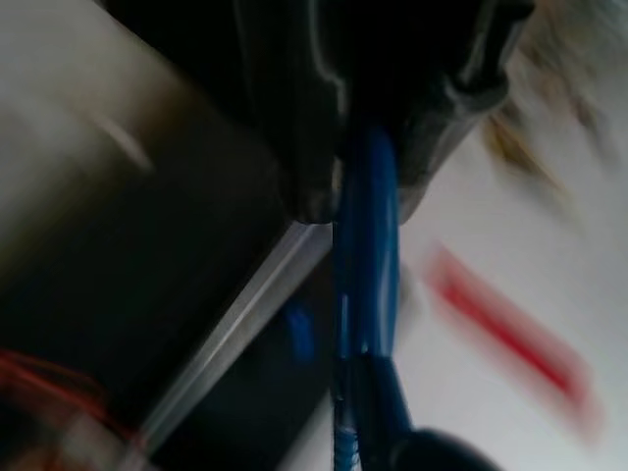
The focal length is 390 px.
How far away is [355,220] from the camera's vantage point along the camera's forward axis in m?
0.07

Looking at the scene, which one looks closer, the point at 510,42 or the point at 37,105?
the point at 510,42

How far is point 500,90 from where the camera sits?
66 mm

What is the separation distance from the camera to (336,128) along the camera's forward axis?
65 mm

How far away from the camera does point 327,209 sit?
0.268ft

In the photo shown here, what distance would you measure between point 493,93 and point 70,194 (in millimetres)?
1027

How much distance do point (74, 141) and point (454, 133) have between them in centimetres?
102.1

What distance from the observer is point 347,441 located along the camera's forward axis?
0.11 meters

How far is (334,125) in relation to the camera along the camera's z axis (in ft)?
0.21

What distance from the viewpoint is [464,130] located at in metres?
0.07

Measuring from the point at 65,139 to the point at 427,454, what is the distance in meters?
1.04

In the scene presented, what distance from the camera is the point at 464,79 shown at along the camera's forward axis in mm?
63

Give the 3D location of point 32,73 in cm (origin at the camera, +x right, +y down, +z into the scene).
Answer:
(-60.1, -36.4, 82.7)

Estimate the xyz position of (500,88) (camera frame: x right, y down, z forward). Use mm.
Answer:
(32, -26, 66)

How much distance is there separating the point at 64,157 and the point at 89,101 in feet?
0.46

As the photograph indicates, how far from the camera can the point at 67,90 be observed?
2.811 ft

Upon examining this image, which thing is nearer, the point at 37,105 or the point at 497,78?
the point at 497,78

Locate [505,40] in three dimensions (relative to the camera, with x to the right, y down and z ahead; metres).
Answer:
(0.032, -0.034, 0.065)
